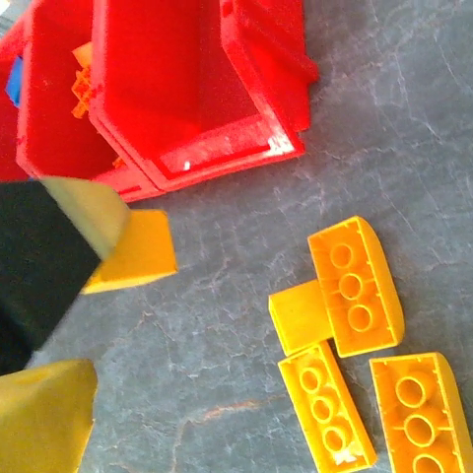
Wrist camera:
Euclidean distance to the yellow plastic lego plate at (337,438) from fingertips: 0.134 metres
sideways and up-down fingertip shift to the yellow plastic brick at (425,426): Right 0.059 metres; down 0.078 metres
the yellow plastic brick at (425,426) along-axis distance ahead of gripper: 0.046 metres
